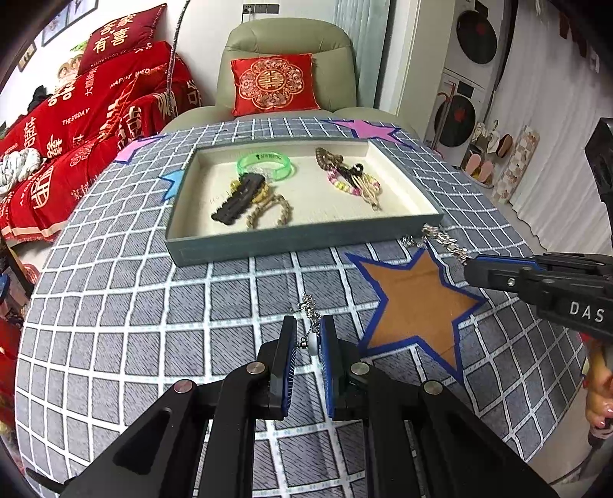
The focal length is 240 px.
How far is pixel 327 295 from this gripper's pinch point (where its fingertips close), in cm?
6.7

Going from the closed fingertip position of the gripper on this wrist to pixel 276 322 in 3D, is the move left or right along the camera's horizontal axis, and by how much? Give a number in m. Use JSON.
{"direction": "left", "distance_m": 0.025}

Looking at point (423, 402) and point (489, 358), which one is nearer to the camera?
point (423, 402)

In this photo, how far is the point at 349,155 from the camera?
0.38 meters

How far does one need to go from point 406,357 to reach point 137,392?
21.1 centimetres

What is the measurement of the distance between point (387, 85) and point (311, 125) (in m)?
1.02

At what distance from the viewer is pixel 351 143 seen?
359 mm

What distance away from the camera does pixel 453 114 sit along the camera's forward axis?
1332 millimetres

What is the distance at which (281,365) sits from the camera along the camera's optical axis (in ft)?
0.27

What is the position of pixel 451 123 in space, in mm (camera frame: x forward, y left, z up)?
(1393, -1130, 1109)

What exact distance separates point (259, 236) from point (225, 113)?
0.99m

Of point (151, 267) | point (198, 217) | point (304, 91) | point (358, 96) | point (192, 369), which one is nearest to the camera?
point (192, 369)

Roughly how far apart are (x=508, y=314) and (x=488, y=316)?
0.124 ft

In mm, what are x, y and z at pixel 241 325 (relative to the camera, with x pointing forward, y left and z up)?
(171, 52, -49)

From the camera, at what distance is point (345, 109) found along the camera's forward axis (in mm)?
1017

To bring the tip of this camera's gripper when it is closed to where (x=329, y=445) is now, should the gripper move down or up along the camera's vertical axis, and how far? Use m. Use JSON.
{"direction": "down", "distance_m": 0.084}

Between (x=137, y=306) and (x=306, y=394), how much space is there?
0.535ft

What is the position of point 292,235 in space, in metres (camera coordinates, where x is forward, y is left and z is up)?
(0.204, 0.015, 0.024)

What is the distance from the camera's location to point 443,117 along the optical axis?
1.24m

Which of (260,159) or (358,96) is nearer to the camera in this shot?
(260,159)

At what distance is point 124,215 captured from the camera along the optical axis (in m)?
0.25

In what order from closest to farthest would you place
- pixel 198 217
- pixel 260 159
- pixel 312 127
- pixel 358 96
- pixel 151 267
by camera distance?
pixel 151 267
pixel 198 217
pixel 260 159
pixel 312 127
pixel 358 96

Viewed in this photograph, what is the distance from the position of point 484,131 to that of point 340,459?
2436mm

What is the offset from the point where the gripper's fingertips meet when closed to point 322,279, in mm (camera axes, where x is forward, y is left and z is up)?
(73, -12, 20)

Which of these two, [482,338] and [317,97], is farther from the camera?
[317,97]

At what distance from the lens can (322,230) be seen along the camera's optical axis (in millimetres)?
208

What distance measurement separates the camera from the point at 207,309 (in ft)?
0.58
